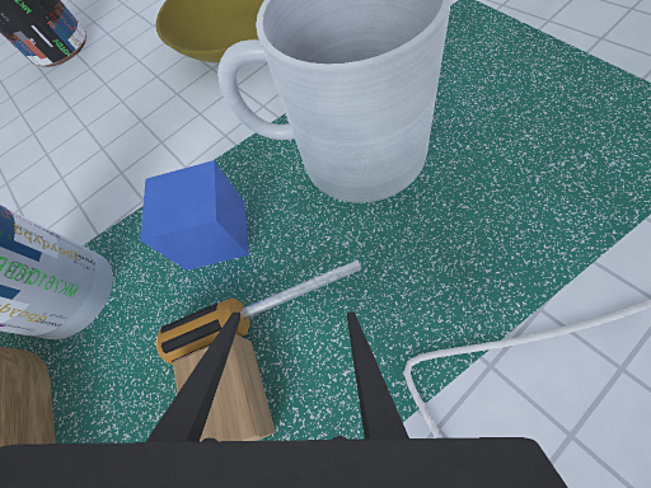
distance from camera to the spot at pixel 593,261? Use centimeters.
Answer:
17.2 cm
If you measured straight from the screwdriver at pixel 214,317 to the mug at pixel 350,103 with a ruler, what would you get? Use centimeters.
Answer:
12.4 cm
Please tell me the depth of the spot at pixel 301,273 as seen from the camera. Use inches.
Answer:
7.8 in
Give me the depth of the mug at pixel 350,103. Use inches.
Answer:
5.5 in
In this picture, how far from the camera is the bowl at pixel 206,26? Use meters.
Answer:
0.320 m
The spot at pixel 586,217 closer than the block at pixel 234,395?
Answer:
no
